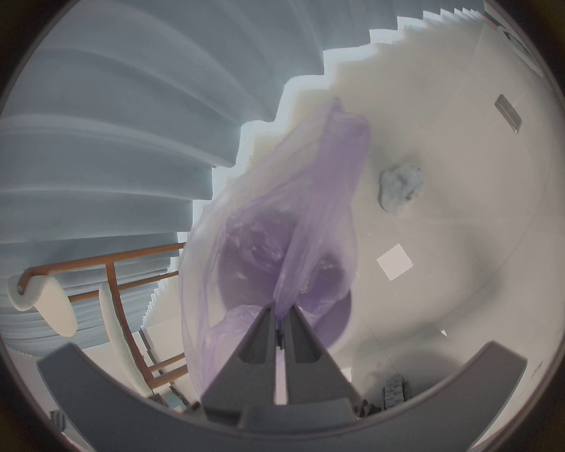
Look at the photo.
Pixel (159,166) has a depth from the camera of 35cm.
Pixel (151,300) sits 114cm from the camera.
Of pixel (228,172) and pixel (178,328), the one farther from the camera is pixel (178,328).
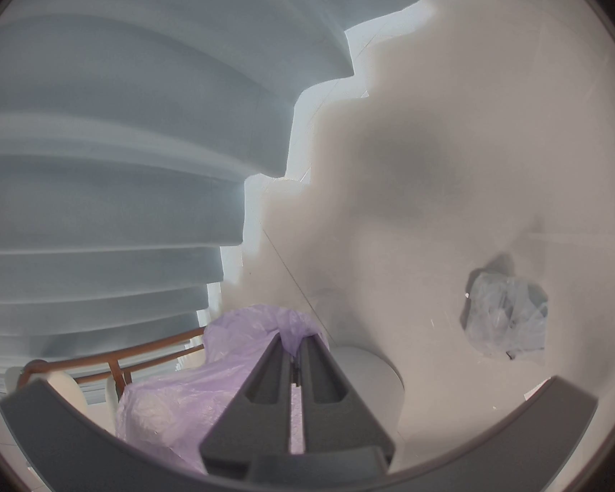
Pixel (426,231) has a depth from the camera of 22cm.
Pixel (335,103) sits 29cm from the camera.
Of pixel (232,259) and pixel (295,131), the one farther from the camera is pixel (232,259).
